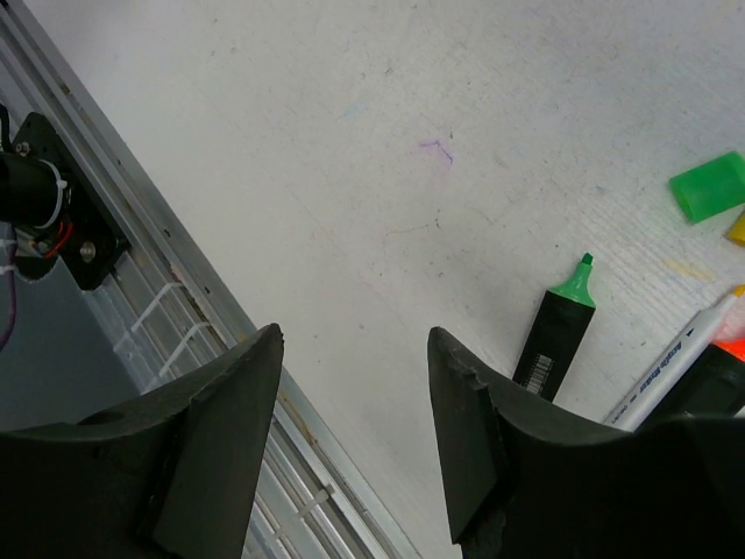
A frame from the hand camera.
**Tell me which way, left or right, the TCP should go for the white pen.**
With respect to the fingers, the white pen is located on the right.

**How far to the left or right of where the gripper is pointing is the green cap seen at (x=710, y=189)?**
Laterally, the green cap seen at (x=710, y=189) lies away from the gripper tips by 0.175 m right.

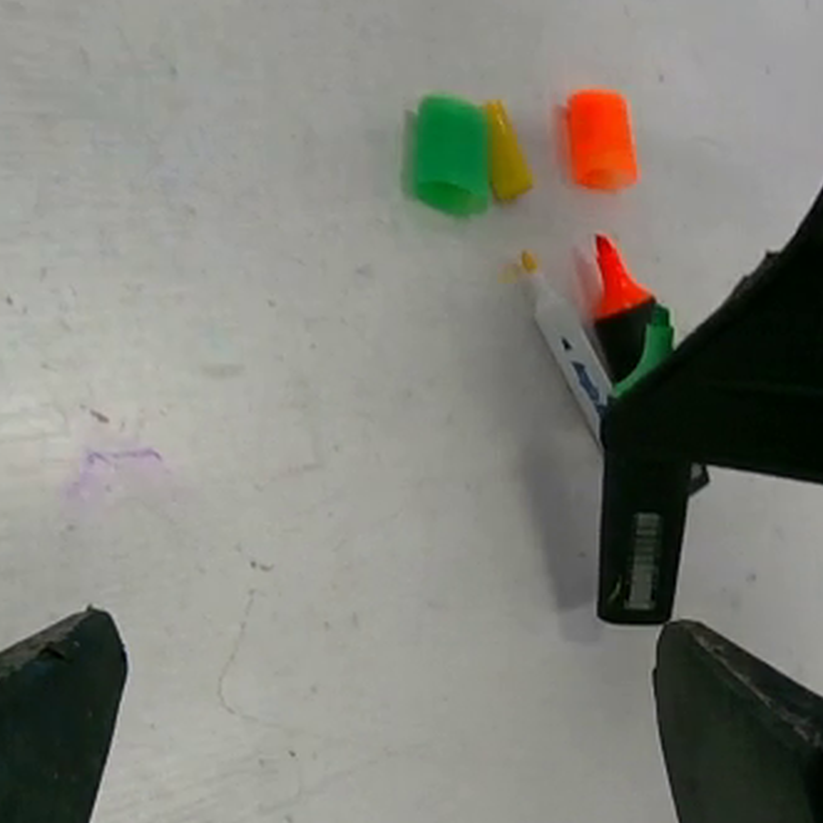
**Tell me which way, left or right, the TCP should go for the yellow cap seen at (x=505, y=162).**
With respect to the fingers, the yellow cap seen at (x=505, y=162) is located on the right.

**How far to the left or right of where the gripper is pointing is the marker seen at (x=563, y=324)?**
Laterally, the marker seen at (x=563, y=324) lies away from the gripper tips by 0.054 m right.

